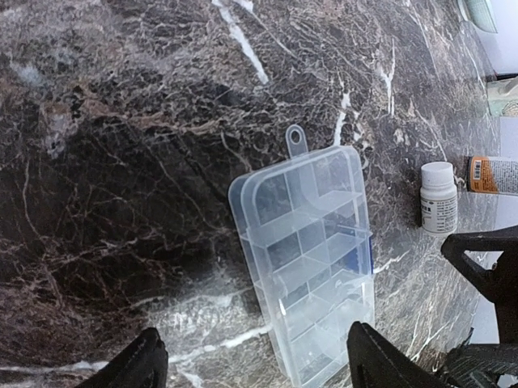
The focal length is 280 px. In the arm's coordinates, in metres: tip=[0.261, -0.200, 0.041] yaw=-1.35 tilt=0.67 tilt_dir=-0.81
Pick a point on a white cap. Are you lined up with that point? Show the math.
White cap: pixel (438, 173)
Going straight down, the gripper lands at: (220, 310)
Error right in the picture ≈ 0.176 m
Error up in the picture ≈ 0.060 m
Picture right, in the arm's axes = (cos(yaw), sin(yaw)) = (cos(-1.35), sin(-1.35)) = (0.219, -0.976)
Picture up, in the arm's axes = (-sin(yaw), cos(yaw)) = (0.976, 0.219)
Move = error right · picture right + error up · picture up = 0.176 · (0.219, -0.976) + 0.060 · (0.976, 0.219) = (0.097, -0.159) m
Target = tip + move = (0.261, -0.200) + (0.097, -0.159) = (0.358, -0.359) m
Distance to move = √(0.097² + (-0.159)²) = 0.186 m
Lined up (within 0.02 m)? 0.186 ≥ 0.02, so no
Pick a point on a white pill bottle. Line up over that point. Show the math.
White pill bottle: pixel (439, 210)
Going straight down, the gripper lands at: (220, 310)
Error right in the picture ≈ 0.182 m
Error up in the picture ≈ 0.029 m
Picture right, in the arm's axes = (cos(yaw), sin(yaw)) = (cos(-1.35), sin(-1.35)) = (0.219, -0.976)
Picture up, in the arm's axes = (-sin(yaw), cos(yaw)) = (0.976, 0.219)
Move = error right · picture right + error up · picture up = 0.182 · (0.219, -0.976) + 0.029 · (0.976, 0.219) = (0.068, -0.171) m
Target = tip + move = (0.261, -0.200) + (0.068, -0.171) = (0.329, -0.371) m
Distance to move = √(0.068² + (-0.171)²) = 0.184 m
Lined up to begin with (within 0.02 m)? 0.184 ≥ 0.02, so no
